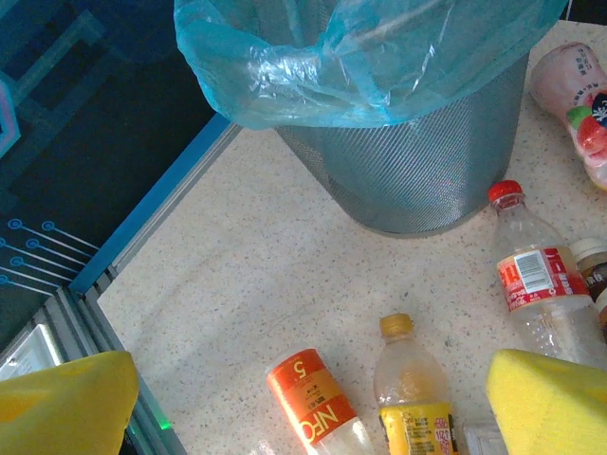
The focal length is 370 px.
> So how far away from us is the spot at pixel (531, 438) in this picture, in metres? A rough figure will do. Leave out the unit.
0.08
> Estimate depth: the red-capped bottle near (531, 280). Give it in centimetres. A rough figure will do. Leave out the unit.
30
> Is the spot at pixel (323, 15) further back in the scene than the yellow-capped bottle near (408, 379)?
Yes
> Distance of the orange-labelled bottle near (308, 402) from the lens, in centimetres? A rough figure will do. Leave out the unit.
33
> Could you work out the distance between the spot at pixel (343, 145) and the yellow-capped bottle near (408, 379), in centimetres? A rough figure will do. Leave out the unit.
20
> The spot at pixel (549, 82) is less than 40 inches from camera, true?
Yes
